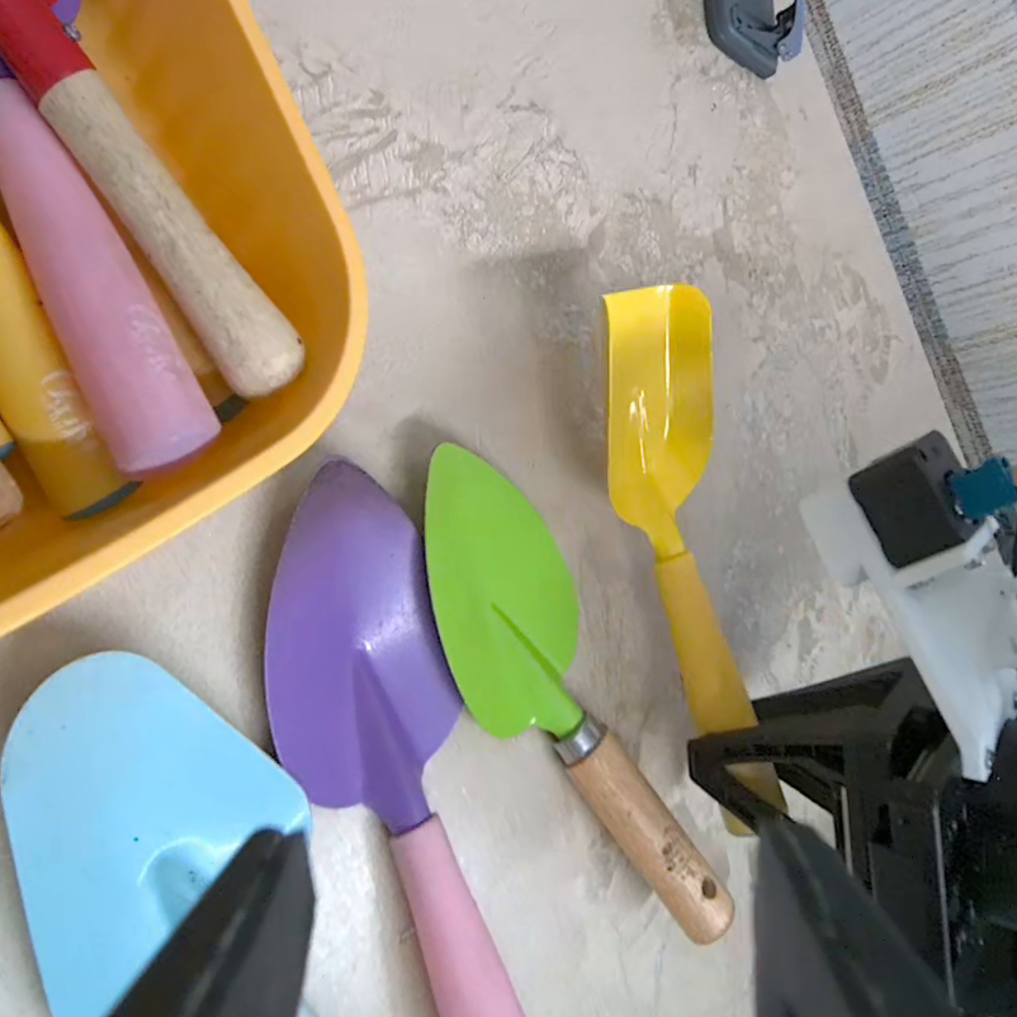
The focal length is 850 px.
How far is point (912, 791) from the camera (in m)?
0.260
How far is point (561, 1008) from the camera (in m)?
0.298
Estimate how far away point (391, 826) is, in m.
0.268
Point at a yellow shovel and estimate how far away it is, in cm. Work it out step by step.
Pixel: (658, 425)
Edges: (647, 288), (696, 727)
Span in pixels = √((696 − 647)² + (727 − 288)²) = 442 px
Physical span ≈ 16.3 cm
Distance from the camera = focal length × physical span / span in pixels = 850 × 16.3 / 442 = 31.3 cm
